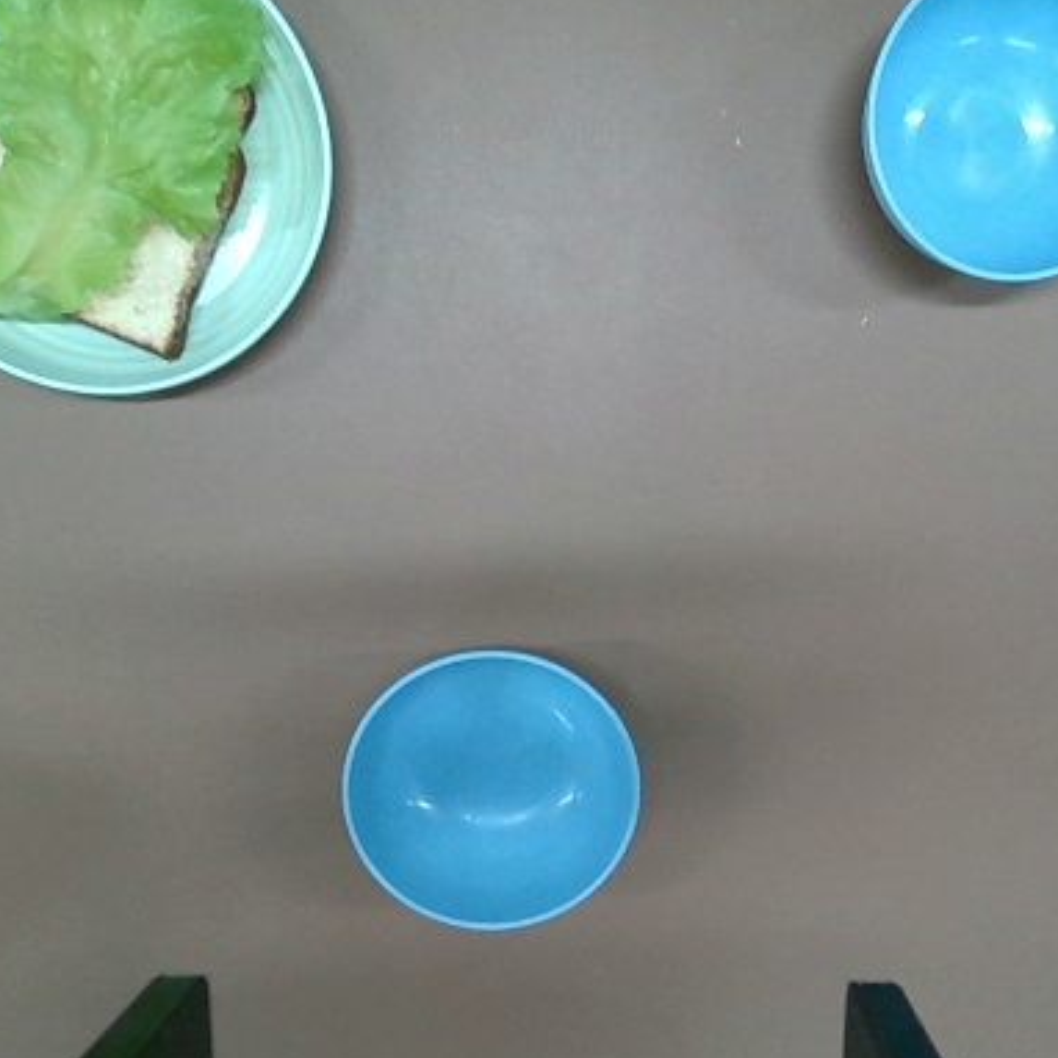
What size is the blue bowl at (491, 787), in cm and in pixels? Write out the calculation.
Real span ~ 13.5 cm
Edges: (344, 790), (638, 790)
Span in the image = 638 - 344 = 294 px
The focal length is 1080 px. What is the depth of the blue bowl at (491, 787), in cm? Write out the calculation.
Distance = focal length * real span / span in the image = 1080 * 13.5 / 294 = 49.6 cm
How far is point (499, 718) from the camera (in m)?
0.531
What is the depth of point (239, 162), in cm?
46.8
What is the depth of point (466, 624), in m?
0.529
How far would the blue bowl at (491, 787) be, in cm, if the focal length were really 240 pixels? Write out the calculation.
Distance = focal length * real span / span in the image = 240 * 13.5 / 294 = 11.0 cm
